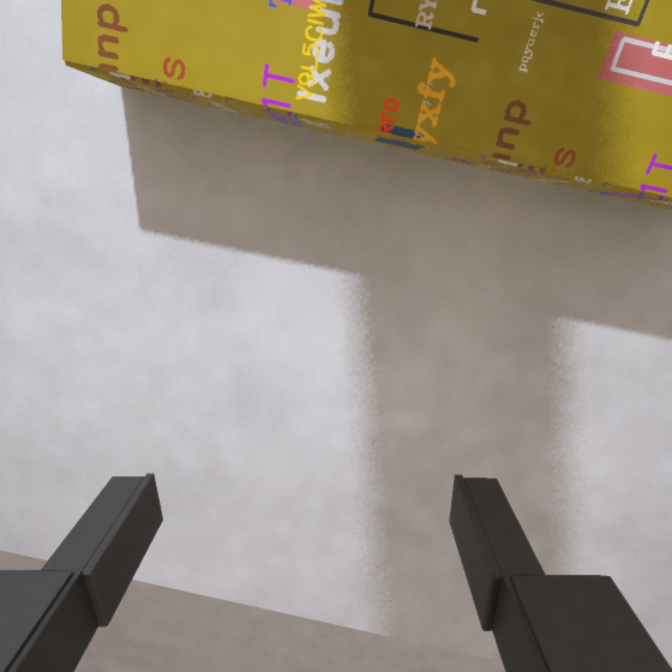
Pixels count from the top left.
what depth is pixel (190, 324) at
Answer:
The camera is 16.6 cm from pixel (190, 324).
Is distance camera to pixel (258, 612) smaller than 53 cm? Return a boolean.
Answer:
False
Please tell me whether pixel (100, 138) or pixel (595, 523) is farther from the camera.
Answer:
Probably pixel (595, 523).
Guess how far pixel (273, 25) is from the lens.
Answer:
Roughly 10.4 cm from the viewpoint.
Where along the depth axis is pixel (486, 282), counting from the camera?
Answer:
I'd estimate 15.7 cm.
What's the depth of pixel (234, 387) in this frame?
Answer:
It's 17.6 cm away.
